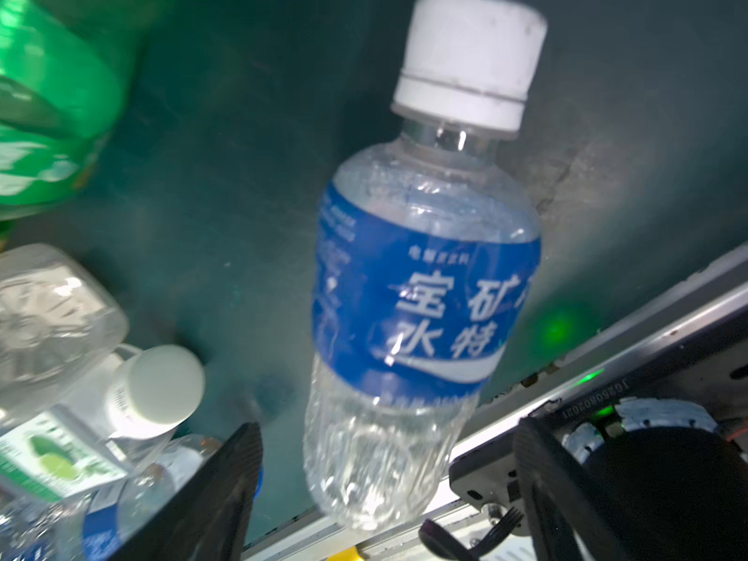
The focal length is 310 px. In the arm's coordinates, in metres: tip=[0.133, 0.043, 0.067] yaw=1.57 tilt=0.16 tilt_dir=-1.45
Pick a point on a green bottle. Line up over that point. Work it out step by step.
Green bottle: pixel (14, 122)
Where the gripper would land: (373, 436)
Gap right in the picture ≈ -0.110 m
Gap up in the picture ≈ 0.079 m
Picture right, in the arm's axes = (cos(yaw), sin(yaw)) = (cos(1.57), sin(1.57)) = (0.001, 1.000)
Picture up, in the arm's axes = (-sin(yaw), cos(yaw)) = (-1.000, 0.001)
Move = gap right × picture right + gap up × picture up = -0.110 × (0.001, 1.000) + 0.079 × (-1.000, 0.001) = (-0.079, -0.110) m
Target = tip + move = (0.133, 0.043) + (-0.079, -0.110) = (0.054, -0.067) m
Length of the move = √((-0.079)² + (-0.110)²) = 0.135 m
Lined up to begin with (within 0.02 m)? 0.135 ≥ 0.02, so no
